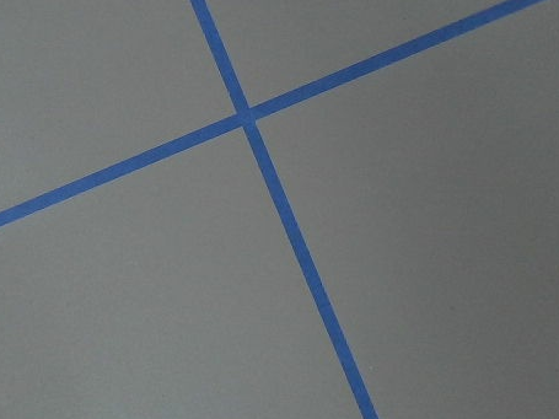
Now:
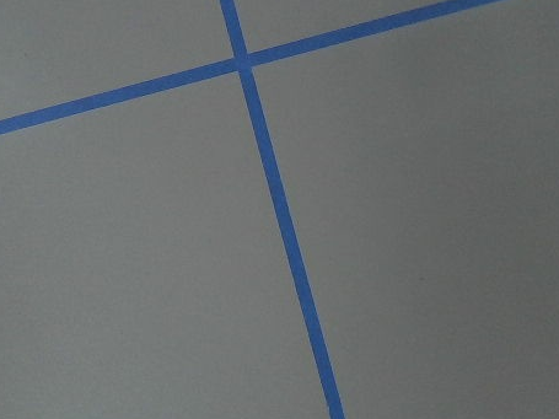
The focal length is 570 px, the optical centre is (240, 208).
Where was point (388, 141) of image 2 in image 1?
[402, 177]
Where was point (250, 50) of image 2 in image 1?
[251, 105]
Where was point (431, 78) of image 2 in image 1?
[438, 107]
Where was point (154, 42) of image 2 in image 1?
[155, 108]
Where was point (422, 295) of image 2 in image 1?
[454, 327]
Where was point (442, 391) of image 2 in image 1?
out of view
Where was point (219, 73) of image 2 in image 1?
[223, 130]
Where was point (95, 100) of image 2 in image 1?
[105, 173]
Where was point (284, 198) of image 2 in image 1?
[304, 247]
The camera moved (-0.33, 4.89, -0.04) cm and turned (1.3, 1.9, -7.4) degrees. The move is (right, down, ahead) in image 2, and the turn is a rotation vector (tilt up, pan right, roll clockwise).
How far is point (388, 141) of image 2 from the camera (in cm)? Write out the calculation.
Match in image 1: (402, 177)
Lens distortion: small
Without the rotation = (402, 177) rotated by (-1.3, -1.9, 7.4) degrees = (383, 210)
Disparity in y = 210 - 141 = 69 px
Pixels from centre = 210 - 208 = 2 px
Depth = (focal length · move down - pixels from centre · move ahead) / disparity = (570 · 4.89 - 2 · (-0.04)) / 69 = (2787.3 - (-0.08)) / 69 = 2787.38 / 69 = 40.4 cm
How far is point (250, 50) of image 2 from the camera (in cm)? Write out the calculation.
Match in image 1: (251, 105)
Lens distortion: small
Without the rotation = (251, 105) rotated by (-1.3, -1.9, 7.4) degrees = (244, 119)
Disparity in y = 119 - 50 = 69 px
Pixels from centre = 119 - 208 = -89 px
Depth = (focal length · move down - pixels from centre · move ahead) / disparity = (570 · 4.89 - (-89) · (-0.04)) / 69 = (2787.3 - 3.56) / 69 = 2783.74 / 69 = 40.3 cm
